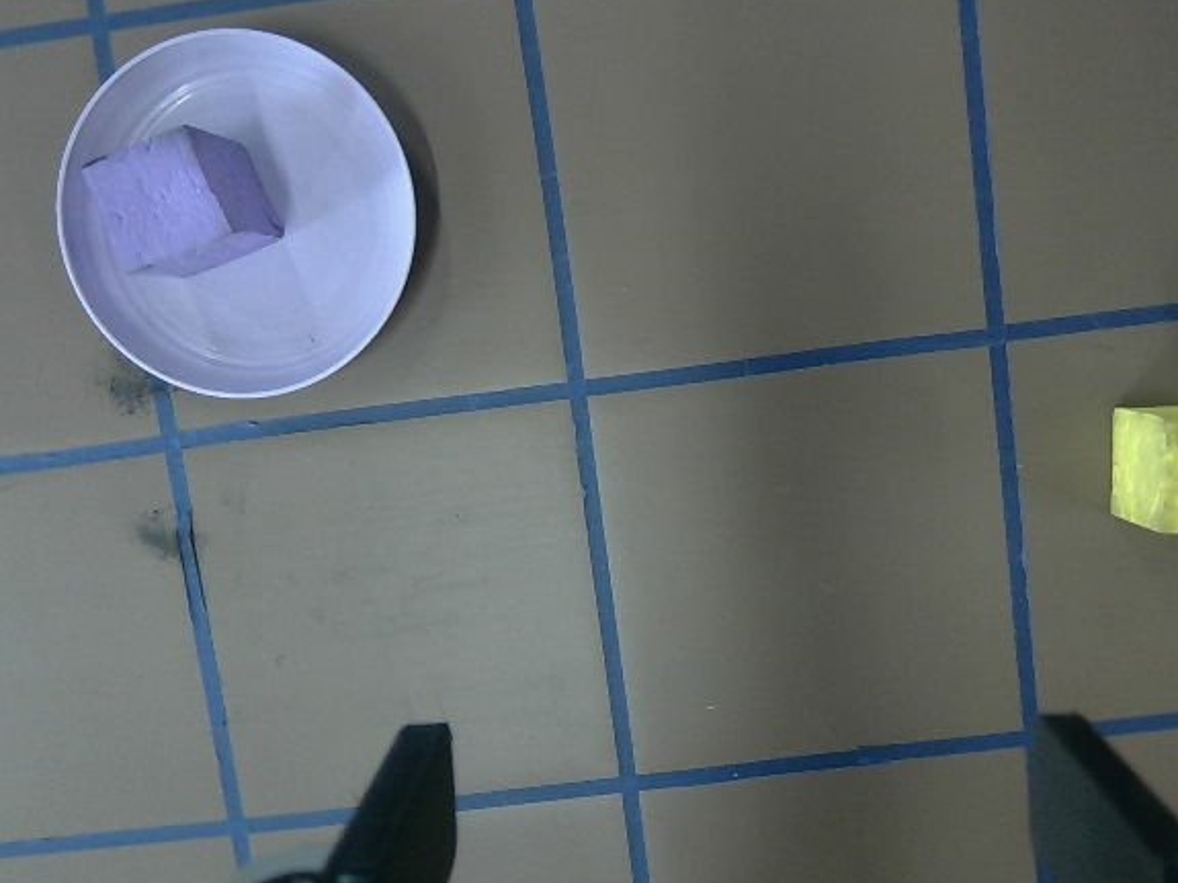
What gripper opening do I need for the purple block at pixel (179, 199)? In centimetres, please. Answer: 8.1 centimetres
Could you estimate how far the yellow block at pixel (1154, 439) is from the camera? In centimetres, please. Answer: 49.6 centimetres
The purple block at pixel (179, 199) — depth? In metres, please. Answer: 0.478 metres
